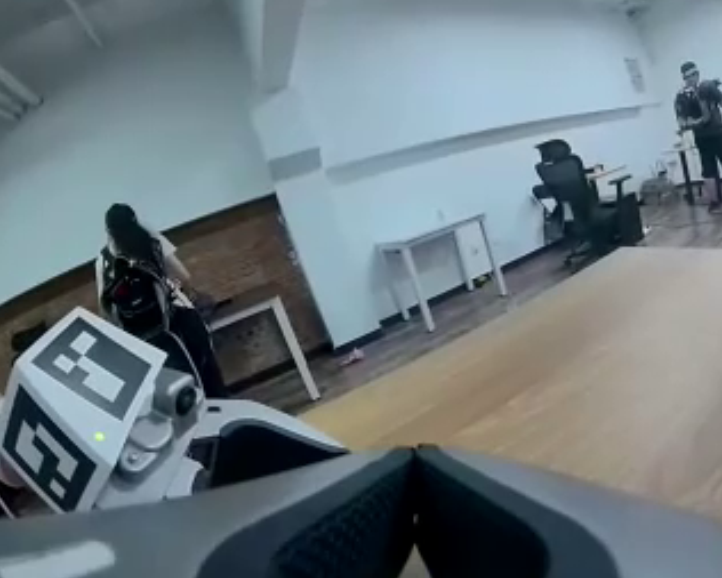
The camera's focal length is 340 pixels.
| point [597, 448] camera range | 217 mm |
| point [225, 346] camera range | 2697 mm |
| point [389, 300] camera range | 3004 mm |
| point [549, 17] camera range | 2989 mm |
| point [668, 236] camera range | 2419 mm |
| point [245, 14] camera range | 1763 mm |
